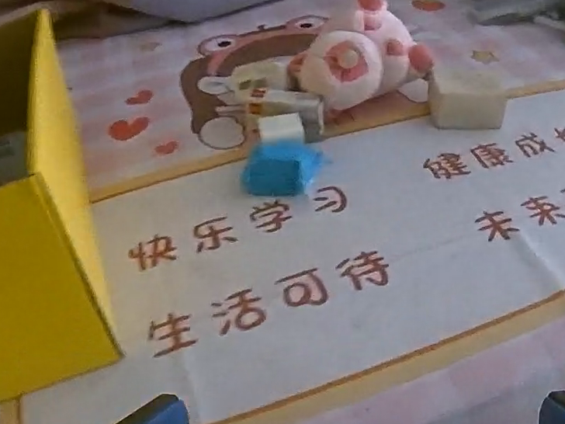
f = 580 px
Prompt: If only the left half of the picture were kept, would the small white cube seen at (x=465, y=100) be cropped out? Format: JSON
Response: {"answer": "yes"}

Prompt: Which way should the small white cube seen at (x=465, y=100) slide to reach the nearer side edge of the photo, left or right? Format: JSON
Response: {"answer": "right"}

